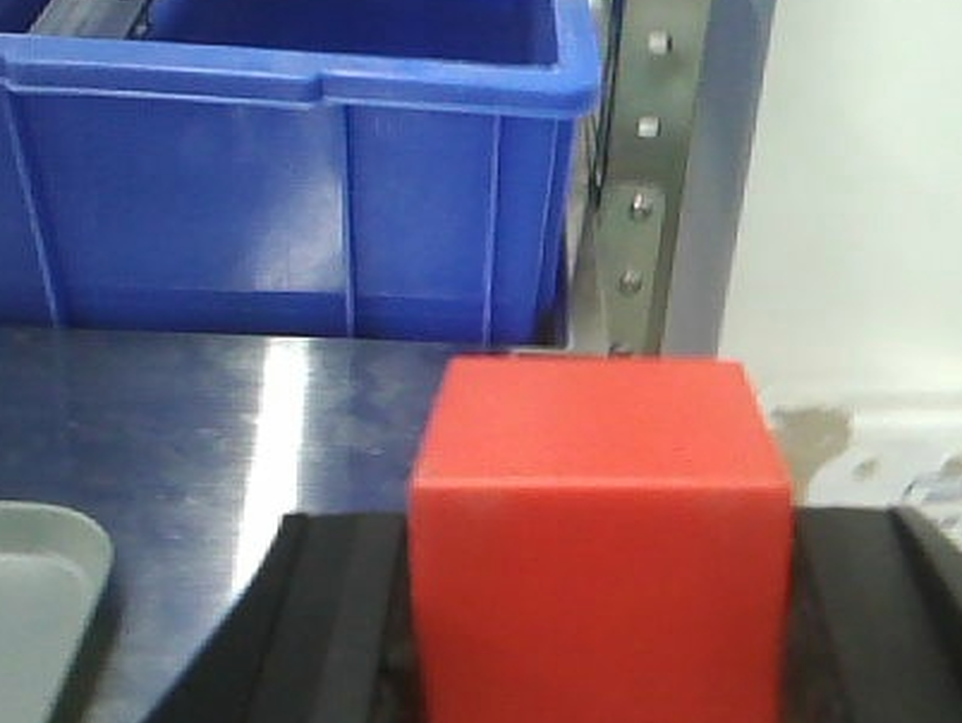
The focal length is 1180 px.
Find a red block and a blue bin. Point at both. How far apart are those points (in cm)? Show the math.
Red block: pixel (604, 501), depth: about 10.3 cm
Blue bin: pixel (326, 152), depth: about 51.0 cm
Difference across the image: about 13.6 cm
Depth difference = 51.0 - 10.3 = 40.7 cm
Distance = sqrt(difference across the image^2 + depth difference^2) = sqrt(13.6^2 + 40.7^2) = 42.9 cm
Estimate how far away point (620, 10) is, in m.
0.644
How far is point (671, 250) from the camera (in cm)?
70.1
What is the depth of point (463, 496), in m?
0.102
